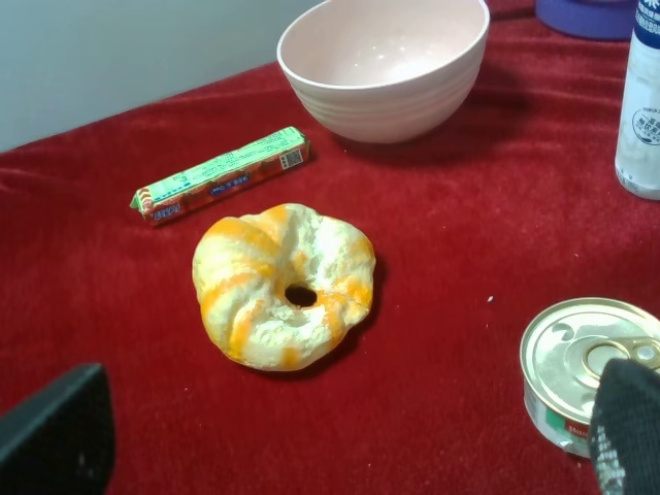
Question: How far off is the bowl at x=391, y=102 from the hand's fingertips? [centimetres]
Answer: 30.4

